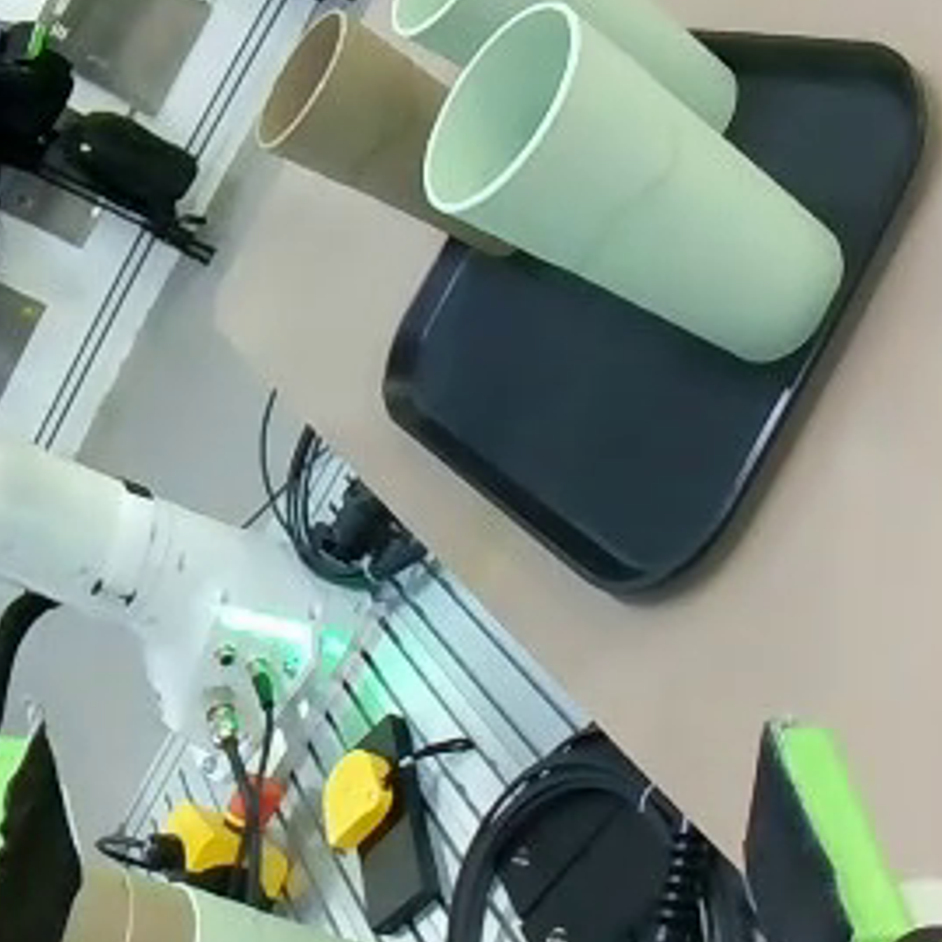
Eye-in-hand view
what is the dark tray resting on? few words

the beige-brown tabletop

Judging by the image, how wide do you think the cups at column 639, row 190 is, in mm? Format: JSON

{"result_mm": 76}

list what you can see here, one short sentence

There are green and brown cups, a black tray, a tabletop, part of a white robot arm, black cables, some yellow and red parts, and green-and-black gripper fingers.

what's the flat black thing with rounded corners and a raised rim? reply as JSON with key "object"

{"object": "tray"}

